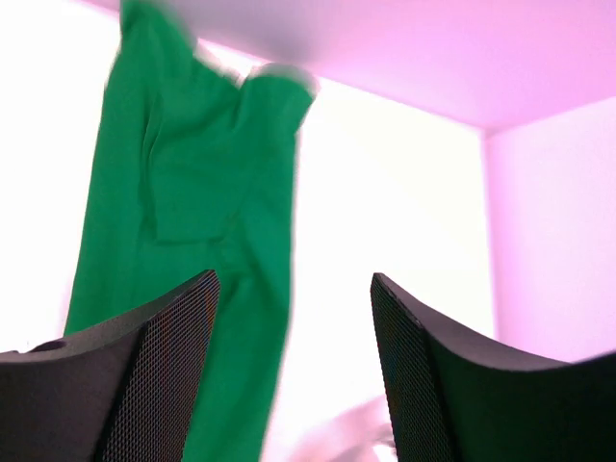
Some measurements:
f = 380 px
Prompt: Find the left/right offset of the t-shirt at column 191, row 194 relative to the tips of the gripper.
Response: 12.1 centimeters to the left

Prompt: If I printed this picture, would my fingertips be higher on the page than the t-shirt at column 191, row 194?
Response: no

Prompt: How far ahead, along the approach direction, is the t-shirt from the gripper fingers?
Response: approx. 20.7 centimeters

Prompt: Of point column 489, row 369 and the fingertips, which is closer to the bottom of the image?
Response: point column 489, row 369

